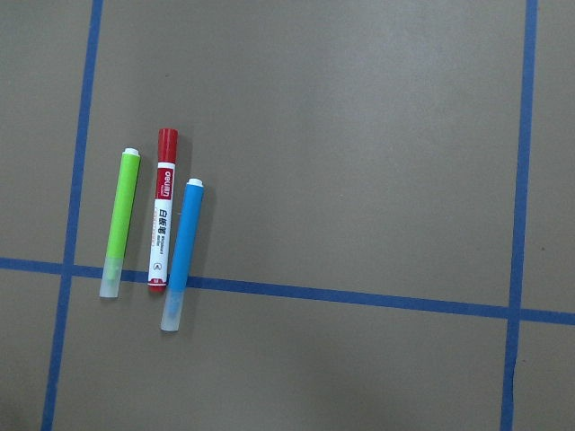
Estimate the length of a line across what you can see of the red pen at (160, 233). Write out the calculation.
Actual size ~ 14.2 cm
Opposite edges: (156, 291), (168, 129)
Apparent size = sqrt((168 - 156)**2 + (291 - 129)**2) = 162 px
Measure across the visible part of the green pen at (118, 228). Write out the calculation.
Actual size ~ 13.4 cm
Opposite edges: (107, 297), (132, 148)
Apparent size = sqrt((132 - 107)**2 + (297 - 148)**2) = 151 px
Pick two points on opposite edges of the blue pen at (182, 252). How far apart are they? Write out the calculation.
Actual size ~ 13.5 cm
Opposite edges: (169, 330), (196, 178)
Apparent size = sqrt((196 - 169)**2 + (330 - 178)**2) = 154 px
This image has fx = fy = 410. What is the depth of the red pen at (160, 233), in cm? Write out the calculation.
Distance from the camera = focal length * actual size / apparent size = 410 * 14.2 / 162 = 35.9 cm
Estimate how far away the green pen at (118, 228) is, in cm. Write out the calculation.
Distance from the camera = focal length * actual size / apparent size = 410 * 13.4 / 151 = 36.4 cm
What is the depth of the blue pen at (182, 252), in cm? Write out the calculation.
Distance from the camera = focal length * actual size / apparent size = 410 * 13.5 / 154 = 35.9 cm
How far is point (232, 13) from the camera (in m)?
0.382
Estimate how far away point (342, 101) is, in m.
0.372
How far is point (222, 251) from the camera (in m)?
0.367
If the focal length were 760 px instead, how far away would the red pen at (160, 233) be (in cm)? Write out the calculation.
Distance from the camera = focal length * actual size / apparent size = 760 * 14.2 / 162 = 66.6 cm
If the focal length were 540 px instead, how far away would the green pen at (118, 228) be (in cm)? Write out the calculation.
Distance from the camera = focal length * actual size / apparent size = 540 * 13.4 / 151 = 47.9 cm
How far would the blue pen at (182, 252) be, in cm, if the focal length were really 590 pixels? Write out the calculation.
Distance from the camera = focal length * actual size / apparent size = 590 * 13.5 / 154 = 51.7 cm
